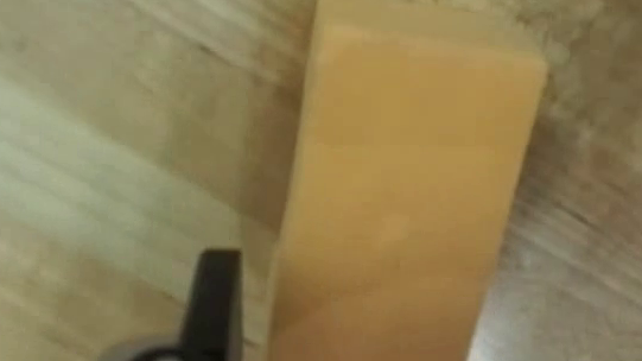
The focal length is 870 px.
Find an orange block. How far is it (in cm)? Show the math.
Pixel: (428, 75)
Edge pixels: (288, 202), (501, 237)
Apparent size = √((501 - 288)² + (237 - 202)²) = 216 px
Physical size ≈ 3.7 cm
Distance from the camera = focal length · physical size / apparent size = 870 · 3.7 / 216 = 14.9 cm
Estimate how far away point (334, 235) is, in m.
0.147
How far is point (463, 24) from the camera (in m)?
0.155
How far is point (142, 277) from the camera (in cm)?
19.3
